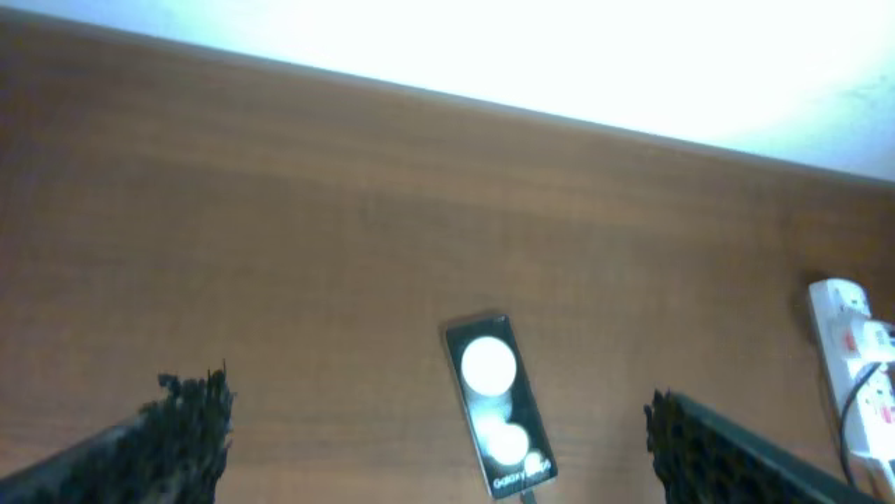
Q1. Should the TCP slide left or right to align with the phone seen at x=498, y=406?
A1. Going by the photo, right.

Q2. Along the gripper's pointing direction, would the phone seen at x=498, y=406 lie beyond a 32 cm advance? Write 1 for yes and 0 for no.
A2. 0

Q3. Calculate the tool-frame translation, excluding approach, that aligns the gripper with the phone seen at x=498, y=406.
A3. It's 4.9 cm to the right and 25.6 cm down.

